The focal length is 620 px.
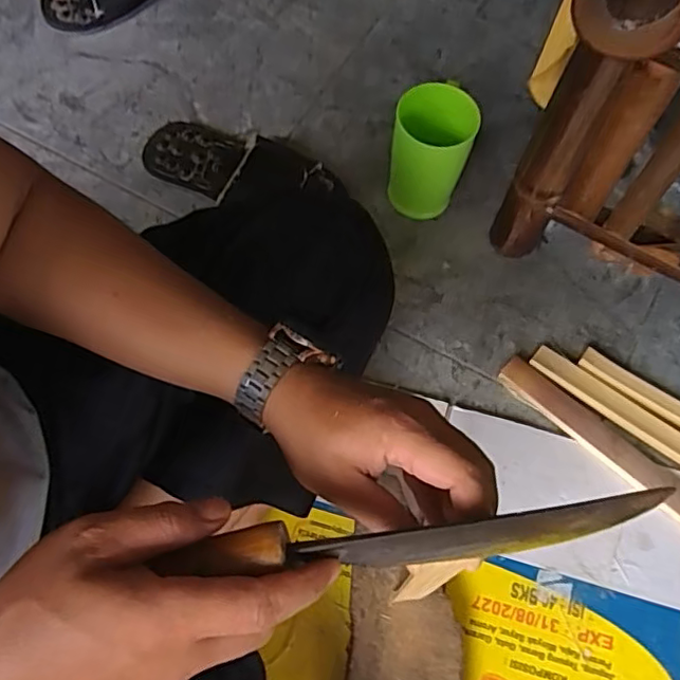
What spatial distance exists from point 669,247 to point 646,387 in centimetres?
15.3

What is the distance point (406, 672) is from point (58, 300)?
426 millimetres

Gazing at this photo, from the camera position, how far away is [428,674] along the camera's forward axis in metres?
0.54

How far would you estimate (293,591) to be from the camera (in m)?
0.27

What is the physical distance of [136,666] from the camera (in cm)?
24.8

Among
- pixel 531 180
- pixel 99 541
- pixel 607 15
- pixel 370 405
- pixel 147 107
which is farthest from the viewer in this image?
pixel 147 107

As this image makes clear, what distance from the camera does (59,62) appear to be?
34.93 inches

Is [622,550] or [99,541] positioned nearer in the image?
[99,541]

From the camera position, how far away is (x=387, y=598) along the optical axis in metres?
0.56

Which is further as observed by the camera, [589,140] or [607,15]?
[589,140]

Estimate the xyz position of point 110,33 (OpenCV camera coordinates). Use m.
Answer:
(-0.317, -0.418, 0.899)

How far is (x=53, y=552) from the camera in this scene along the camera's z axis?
25.9cm

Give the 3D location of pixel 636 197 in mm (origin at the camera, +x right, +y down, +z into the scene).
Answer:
(286, -136, 621)

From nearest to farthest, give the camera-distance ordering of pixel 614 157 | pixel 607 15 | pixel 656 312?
1. pixel 607 15
2. pixel 614 157
3. pixel 656 312

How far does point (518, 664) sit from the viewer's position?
0.57 metres

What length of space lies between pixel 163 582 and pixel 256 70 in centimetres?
79.1

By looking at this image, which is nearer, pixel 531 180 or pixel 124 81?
pixel 531 180

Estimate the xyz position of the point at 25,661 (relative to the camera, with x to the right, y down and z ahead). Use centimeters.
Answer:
(-12.8, 13.1, 23.9)

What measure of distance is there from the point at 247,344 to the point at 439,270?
43.6 centimetres

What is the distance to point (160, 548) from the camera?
10.84 inches

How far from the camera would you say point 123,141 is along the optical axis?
0.82 m

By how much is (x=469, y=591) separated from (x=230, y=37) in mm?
797

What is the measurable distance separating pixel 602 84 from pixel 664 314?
1.023 feet
